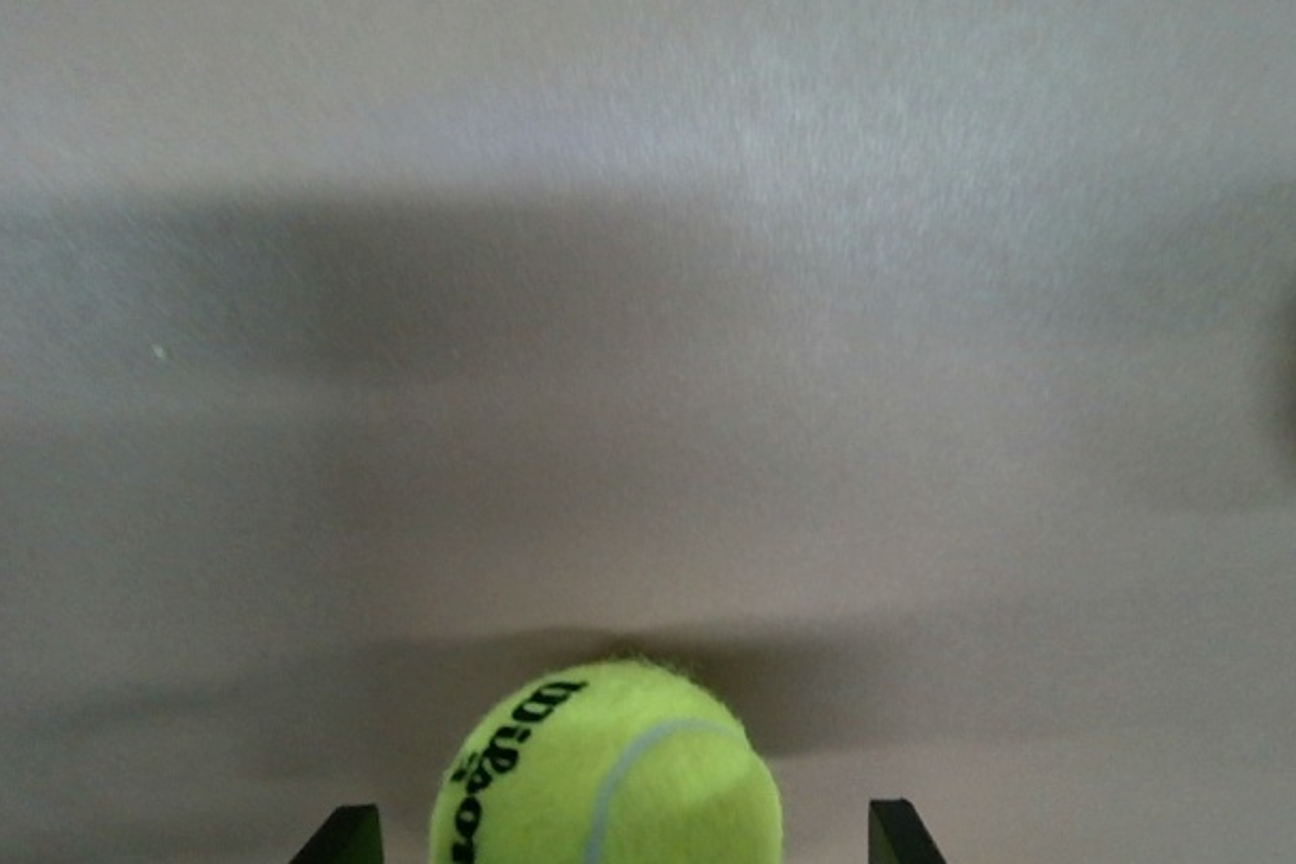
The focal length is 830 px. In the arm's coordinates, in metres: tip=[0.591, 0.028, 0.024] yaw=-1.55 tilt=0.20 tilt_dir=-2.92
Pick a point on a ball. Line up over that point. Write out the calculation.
Ball: at (606, 839)
Going straight down, the gripper lands at: (626, 817)
Offset right in the picture ≈ -0.003 m
Offset up in the picture ≈ 0.015 m, ignoring height (the point only appears below the landing spot because of the viewpoint)
Picture right, in the arm's axes = (cos(yaw), sin(yaw)) = (cos(-1.55), sin(-1.55)) = (0.021, -1.000)
Picture up, in the arm's axes = (-sin(yaw), cos(yaw)) = (1.000, 0.021)
Move = offset right × picture right + offset up × picture up = -0.003 × (0.021, -1.000) + 0.015 × (1.000, 0.021) = (0.015, 0.003) m
Target = tip + move = (0.591, 0.028) + (0.015, 0.003) = (0.606, 0.031) m
Distance to move = √(0.015² + 0.003²) = 0.015 m
Lined up before moving (within 0.02 m)? 0.015 < 0.02, so yes
